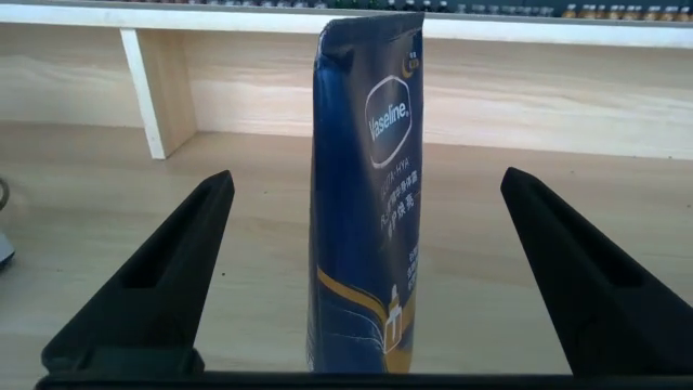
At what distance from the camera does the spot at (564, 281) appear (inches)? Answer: Measured from the camera, the spot at (564, 281) is 3.5 in away.
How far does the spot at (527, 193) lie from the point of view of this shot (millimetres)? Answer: Measured from the camera, the spot at (527, 193) is 106 mm away.
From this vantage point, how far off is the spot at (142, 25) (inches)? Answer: The distance from the camera to the spot at (142, 25) is 14.2 in.
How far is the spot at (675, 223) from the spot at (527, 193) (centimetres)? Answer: The distance of the spot at (675, 223) from the spot at (527, 193) is about 35.3 cm.
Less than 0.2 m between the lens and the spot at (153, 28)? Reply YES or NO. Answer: NO.
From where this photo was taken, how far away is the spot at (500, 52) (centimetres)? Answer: The spot at (500, 52) appears at a camera distance of 40.3 cm.
